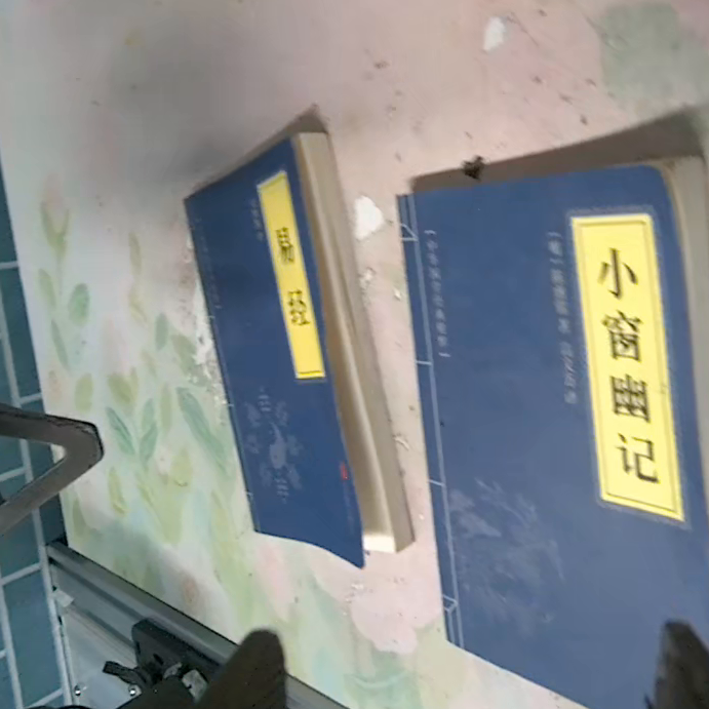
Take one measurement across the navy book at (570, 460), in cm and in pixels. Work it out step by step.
Real size ≈ 18.3 cm
Endpoints: (551, 173), (588, 707)
Size in the image = √((588 − 551)² + (707 − 173)²) = 535 px
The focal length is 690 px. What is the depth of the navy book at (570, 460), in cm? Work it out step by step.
Distance from the camera = focal length × real size ÷ size in the image = 690 × 18.3 ÷ 535 = 23.6 cm
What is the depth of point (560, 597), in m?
0.26
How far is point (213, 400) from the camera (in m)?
0.43
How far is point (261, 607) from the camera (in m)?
0.43
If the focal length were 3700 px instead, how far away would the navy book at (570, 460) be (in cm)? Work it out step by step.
Distance from the camera = focal length × real size ÷ size in the image = 3700 × 18.3 ÷ 535 = 126.6 cm
